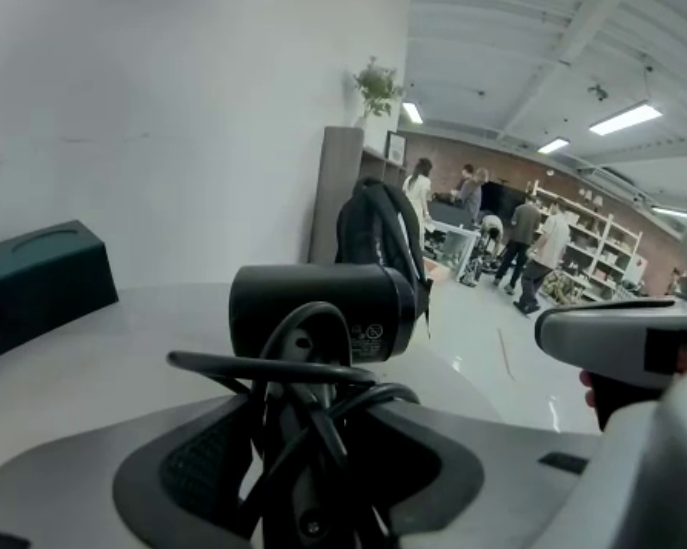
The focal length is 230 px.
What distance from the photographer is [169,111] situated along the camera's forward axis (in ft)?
0.88

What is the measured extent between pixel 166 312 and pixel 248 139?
422 mm

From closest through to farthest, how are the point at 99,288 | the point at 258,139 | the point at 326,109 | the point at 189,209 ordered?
1. the point at 99,288
2. the point at 189,209
3. the point at 258,139
4. the point at 326,109

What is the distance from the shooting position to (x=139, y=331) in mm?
162

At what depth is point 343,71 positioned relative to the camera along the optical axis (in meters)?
0.68

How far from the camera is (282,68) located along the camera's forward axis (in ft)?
1.46

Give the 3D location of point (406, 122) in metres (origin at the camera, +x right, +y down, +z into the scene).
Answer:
(1.463, -3.287, 4.608)

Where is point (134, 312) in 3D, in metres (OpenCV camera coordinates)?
(-0.212, 0.039, 0.177)

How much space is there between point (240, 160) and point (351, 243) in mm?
369

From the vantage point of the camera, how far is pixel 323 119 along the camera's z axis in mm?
675

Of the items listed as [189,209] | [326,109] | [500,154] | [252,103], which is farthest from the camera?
[500,154]

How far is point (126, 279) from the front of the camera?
28.5cm

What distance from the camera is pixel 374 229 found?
0.68 m

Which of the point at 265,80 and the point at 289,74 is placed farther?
the point at 289,74

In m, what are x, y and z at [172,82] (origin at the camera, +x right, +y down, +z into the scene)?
(-0.257, -0.320, 0.249)

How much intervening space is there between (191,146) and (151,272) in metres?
0.24

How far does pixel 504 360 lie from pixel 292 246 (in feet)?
7.45

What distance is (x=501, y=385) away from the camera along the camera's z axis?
1.65 m

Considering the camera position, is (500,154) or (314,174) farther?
(500,154)

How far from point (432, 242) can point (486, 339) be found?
2560 millimetres

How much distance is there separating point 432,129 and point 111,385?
19.056ft

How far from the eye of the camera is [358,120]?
31.03 inches

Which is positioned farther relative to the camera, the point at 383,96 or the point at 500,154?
the point at 500,154
